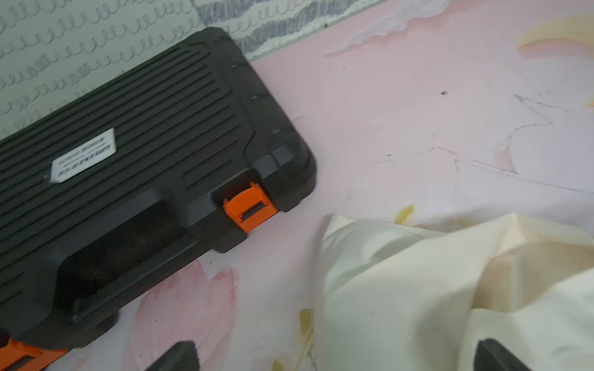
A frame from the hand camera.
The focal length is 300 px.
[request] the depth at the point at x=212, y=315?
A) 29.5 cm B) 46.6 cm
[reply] A
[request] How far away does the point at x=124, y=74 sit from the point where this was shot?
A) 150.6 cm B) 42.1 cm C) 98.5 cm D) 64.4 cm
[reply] B
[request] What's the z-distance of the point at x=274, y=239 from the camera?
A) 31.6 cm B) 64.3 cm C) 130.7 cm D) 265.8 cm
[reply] A
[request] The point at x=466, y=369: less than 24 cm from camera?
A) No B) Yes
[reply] B
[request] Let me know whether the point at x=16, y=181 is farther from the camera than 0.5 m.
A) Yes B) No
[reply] B
